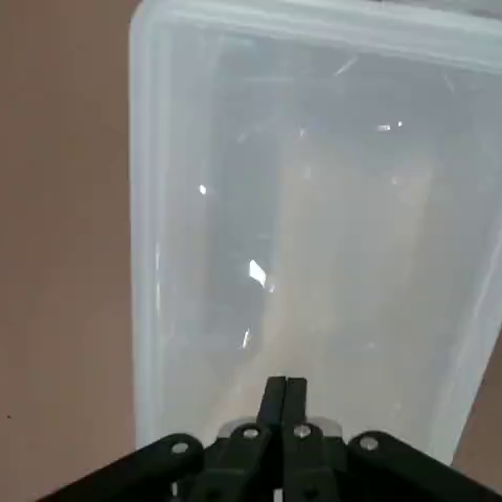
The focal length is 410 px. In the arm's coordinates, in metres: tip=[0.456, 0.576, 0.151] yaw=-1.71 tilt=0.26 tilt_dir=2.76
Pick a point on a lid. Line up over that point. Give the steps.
Lid: pixel (332, 209)
Going straight down, the gripper lands at: (311, 267)
Error right in the image ~ 0.014 m
Error up in the image ~ 0.040 m
Image right, in the arm's axes = (cos(yaw), sin(yaw)) = (cos(-1.71), sin(-1.71)) = (-0.139, -0.990)
Image up, in the arm's axes = (-sin(yaw), cos(yaw)) = (0.990, -0.139)
Move = error right * image right + error up * image up = 0.014 * (-0.139, -0.990) + 0.040 * (0.990, -0.139) = (0.038, -0.019) m
Target = tip + move = (0.456, 0.576) + (0.038, -0.019) = (0.494, 0.557) m
Distance to move = sqrt(0.038**2 + (-0.019)**2) = 0.042 m
Lined up to begin with (within 0.02 m)? 0.042 >= 0.02, so no
